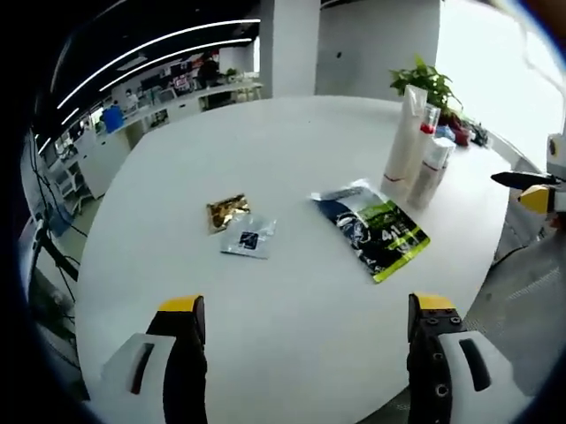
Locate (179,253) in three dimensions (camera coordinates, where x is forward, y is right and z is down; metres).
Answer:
(0.205, -0.161, 0.047)

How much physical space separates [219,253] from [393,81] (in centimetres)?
107.6

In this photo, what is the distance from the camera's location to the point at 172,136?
1.776 feet

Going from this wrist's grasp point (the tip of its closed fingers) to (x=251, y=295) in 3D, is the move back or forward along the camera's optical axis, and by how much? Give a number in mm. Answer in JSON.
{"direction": "forward", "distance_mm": 52}

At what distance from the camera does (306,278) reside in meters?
0.19

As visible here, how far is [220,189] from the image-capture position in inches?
11.69

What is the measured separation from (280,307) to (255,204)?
0.16 metres

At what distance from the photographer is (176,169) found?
35.4 cm

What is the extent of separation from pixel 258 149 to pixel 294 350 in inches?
15.46

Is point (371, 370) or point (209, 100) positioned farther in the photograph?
point (209, 100)

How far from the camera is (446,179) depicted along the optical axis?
358 millimetres

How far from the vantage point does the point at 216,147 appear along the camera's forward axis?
426 mm

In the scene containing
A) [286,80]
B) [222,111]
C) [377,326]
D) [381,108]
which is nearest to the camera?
[377,326]

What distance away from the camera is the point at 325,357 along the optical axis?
134mm

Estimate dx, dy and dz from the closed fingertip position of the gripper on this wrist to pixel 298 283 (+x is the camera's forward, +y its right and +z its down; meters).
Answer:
(0.064, -0.001, 0.019)

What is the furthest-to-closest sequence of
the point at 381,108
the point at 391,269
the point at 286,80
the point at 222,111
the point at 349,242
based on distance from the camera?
1. the point at 286,80
2. the point at 381,108
3. the point at 222,111
4. the point at 349,242
5. the point at 391,269

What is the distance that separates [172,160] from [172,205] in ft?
0.69

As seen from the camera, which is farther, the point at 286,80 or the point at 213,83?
the point at 213,83

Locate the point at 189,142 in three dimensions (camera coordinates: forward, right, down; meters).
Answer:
(0.466, -0.345, -0.230)

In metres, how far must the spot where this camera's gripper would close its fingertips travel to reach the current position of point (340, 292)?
0.08

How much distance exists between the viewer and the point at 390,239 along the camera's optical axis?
0.23 m

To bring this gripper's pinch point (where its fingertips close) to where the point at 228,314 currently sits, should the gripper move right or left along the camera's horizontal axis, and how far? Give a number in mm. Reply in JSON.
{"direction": "left", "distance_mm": 71}

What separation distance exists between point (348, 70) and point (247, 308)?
3.23 metres

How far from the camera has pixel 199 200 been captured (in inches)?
10.95

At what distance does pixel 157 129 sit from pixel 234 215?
0.90 metres

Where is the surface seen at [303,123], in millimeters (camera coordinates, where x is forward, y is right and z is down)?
(549, 6, -303)

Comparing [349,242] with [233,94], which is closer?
[349,242]
